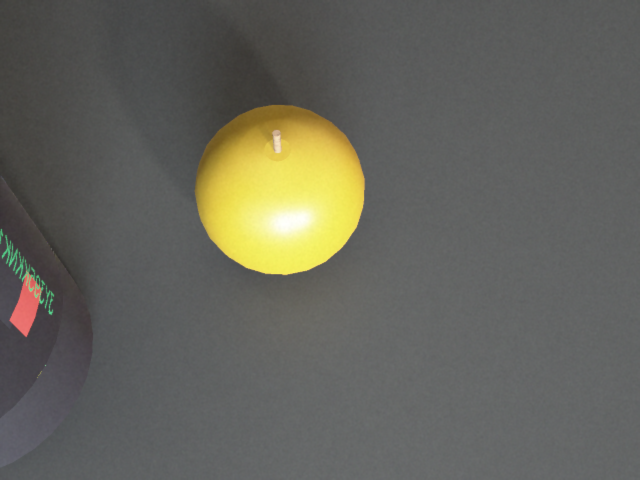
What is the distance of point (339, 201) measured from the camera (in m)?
0.271

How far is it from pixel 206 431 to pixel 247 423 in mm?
14

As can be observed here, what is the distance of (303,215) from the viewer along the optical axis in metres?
0.266

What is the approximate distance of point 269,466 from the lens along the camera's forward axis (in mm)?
279

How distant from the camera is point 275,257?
27.4 centimetres

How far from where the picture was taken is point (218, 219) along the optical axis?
27.2 centimetres

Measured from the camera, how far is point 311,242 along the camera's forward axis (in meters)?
0.271

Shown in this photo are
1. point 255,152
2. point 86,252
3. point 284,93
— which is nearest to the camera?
point 255,152

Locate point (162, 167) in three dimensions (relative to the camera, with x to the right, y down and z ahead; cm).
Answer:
(-6.3, -2.9, 32.7)

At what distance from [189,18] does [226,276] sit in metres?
0.123

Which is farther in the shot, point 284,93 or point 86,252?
point 284,93

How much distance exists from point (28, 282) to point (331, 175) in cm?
10.0

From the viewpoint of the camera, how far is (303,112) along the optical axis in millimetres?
280

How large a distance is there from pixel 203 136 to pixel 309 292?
0.263 ft

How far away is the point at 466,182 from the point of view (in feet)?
1.068

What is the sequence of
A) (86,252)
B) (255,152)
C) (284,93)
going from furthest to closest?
(284,93), (86,252), (255,152)

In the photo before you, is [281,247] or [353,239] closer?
[281,247]

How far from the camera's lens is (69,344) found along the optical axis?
0.879 feet

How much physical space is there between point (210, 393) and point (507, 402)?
10.5 cm

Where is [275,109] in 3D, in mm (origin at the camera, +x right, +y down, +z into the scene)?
(-15, -44, 279)

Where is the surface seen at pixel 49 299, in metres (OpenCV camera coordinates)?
(-0.081, 0.018, 0.246)

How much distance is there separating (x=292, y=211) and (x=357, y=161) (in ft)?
0.112

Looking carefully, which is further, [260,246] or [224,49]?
[224,49]
